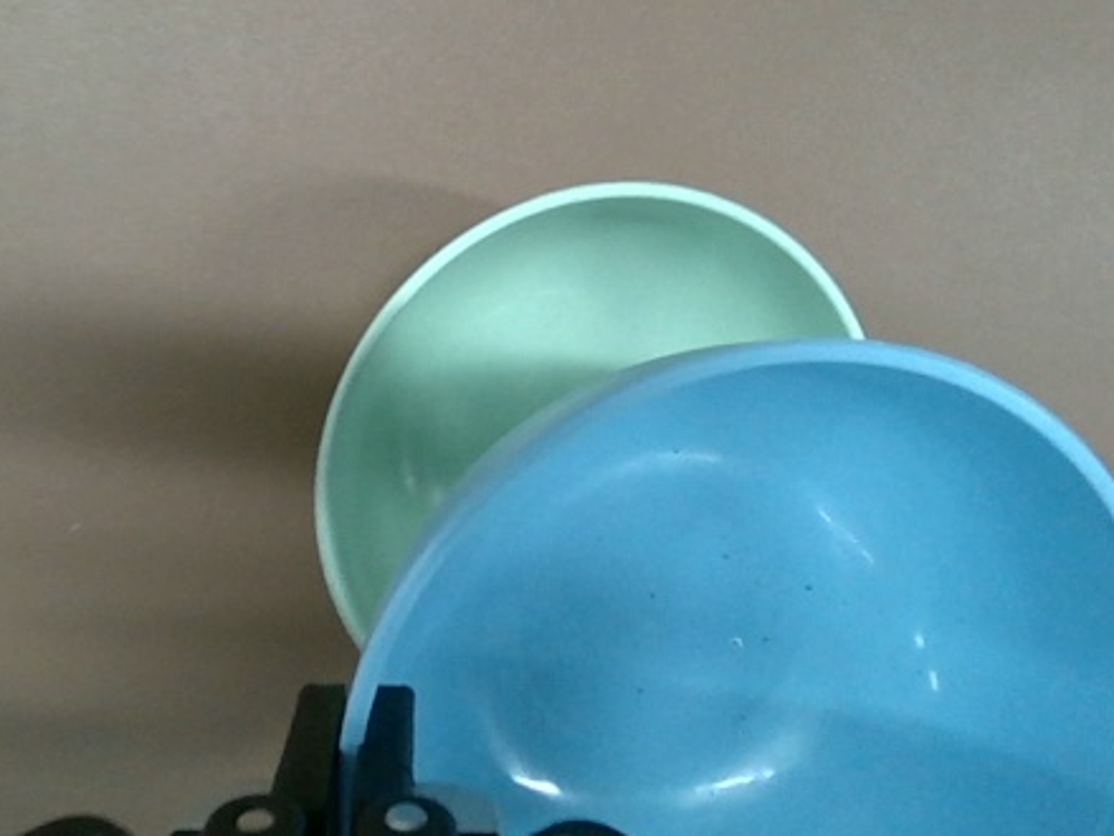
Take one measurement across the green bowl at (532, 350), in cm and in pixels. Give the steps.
True span ~ 12.3 cm
Opposite edges: (314, 500), (766, 220)
Span in the image = sqrt((766 - 314)**2 + (500 - 220)**2) = 532 px
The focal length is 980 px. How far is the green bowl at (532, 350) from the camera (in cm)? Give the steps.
Depth = focal length * true span / span in the image = 980 * 12.3 / 532 = 22.7 cm
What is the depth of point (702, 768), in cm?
18.5
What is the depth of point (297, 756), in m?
0.137
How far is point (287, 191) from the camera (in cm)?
24.7
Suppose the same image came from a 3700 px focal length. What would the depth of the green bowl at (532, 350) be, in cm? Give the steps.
Depth = focal length * true span / span in the image = 3700 * 12.3 / 532 = 85.5 cm
